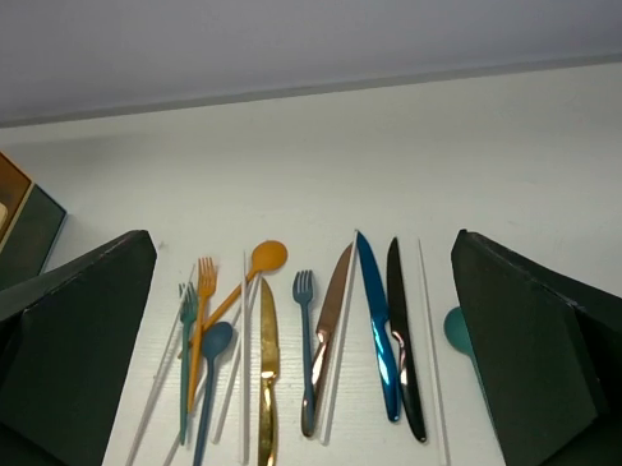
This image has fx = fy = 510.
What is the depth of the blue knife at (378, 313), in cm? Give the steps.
Physical span ≈ 20.0 cm
Endpoints: (364, 237), (398, 420)
Apparent span = √((398 - 364)² + (420 - 237)²) = 186 px
Depth = focal length · physical span / apparent span = 510 · 20.0 / 186 = 54.8 cm
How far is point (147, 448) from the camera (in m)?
0.514
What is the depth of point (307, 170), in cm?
68.6
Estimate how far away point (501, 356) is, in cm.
11.1
